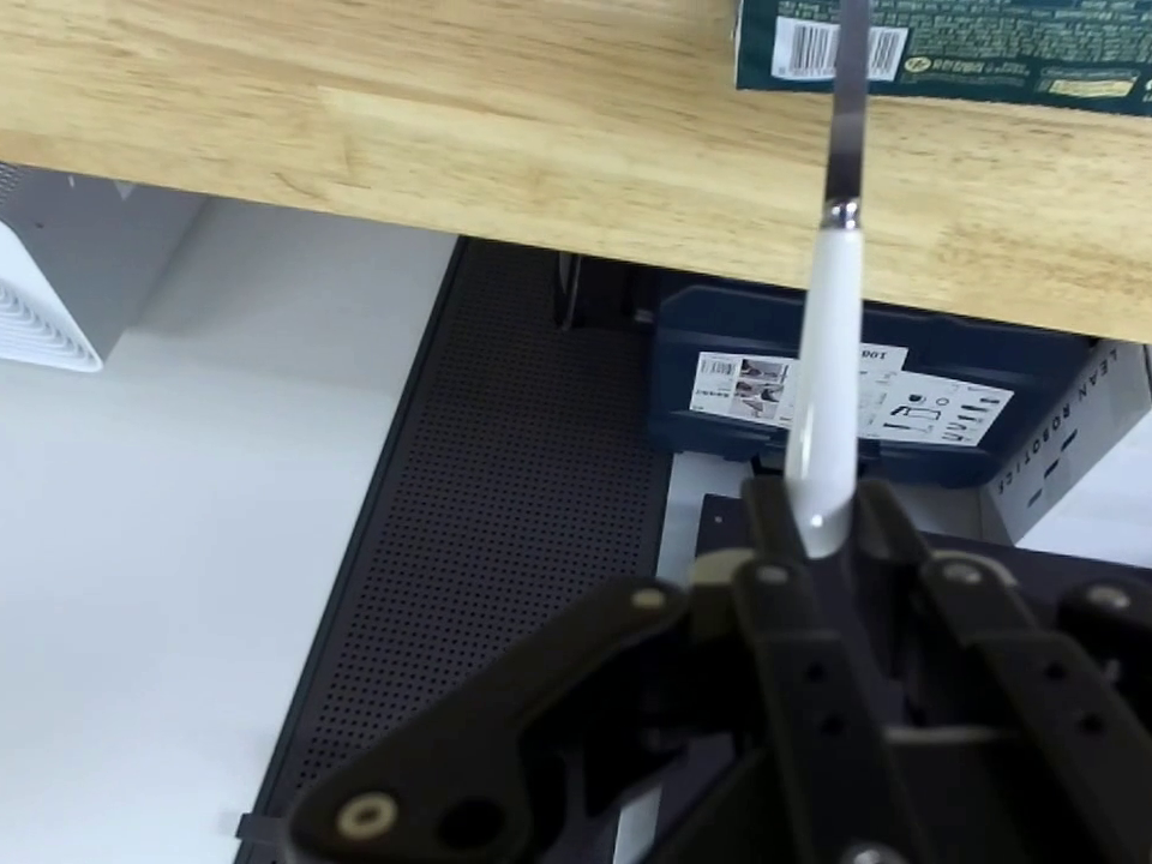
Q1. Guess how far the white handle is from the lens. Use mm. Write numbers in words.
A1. One hundred fifty-seven millimetres.

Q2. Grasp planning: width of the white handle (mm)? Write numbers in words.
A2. Eleven millimetres.

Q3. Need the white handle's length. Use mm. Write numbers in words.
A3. Fifty-eight millimetres.

